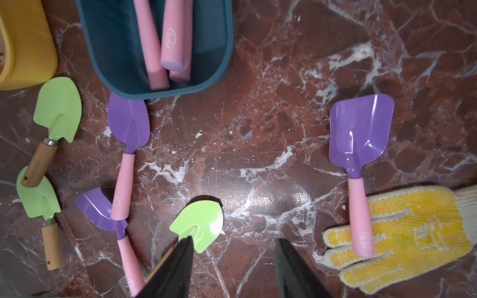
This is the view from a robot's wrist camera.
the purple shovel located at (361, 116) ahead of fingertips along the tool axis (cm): 14.1
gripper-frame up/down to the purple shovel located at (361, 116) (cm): 3.0 up
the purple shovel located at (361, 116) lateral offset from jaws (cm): 15.8 to the right
